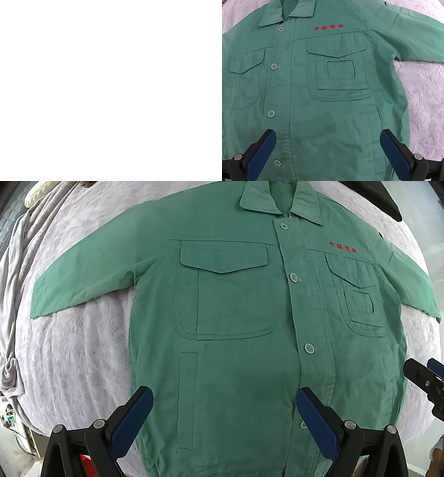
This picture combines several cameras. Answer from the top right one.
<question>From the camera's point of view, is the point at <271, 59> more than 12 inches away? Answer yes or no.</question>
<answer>No.</answer>
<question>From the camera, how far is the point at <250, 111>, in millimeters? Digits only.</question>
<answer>218</answer>
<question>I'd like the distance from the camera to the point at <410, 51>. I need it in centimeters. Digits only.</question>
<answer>22.6</answer>
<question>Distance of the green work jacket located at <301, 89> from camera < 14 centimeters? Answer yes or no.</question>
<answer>No.</answer>
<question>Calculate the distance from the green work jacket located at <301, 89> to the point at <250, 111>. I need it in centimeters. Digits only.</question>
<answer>12.5</answer>
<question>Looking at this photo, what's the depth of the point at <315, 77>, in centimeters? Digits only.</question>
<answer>22.7</answer>
